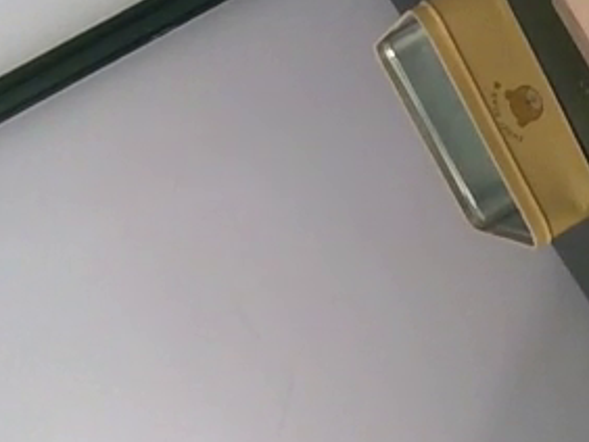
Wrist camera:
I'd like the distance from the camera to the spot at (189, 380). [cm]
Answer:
80.5 centimeters.
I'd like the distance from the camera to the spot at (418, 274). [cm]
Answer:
79.6 centimeters.
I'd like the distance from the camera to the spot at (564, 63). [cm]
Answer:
48.6 centimeters.
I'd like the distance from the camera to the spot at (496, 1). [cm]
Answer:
51.9 centimeters.
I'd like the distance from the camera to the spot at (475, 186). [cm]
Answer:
70.4 centimeters.
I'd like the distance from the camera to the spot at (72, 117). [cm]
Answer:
89.0 centimeters.
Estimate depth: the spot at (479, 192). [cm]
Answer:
70.4 centimeters.
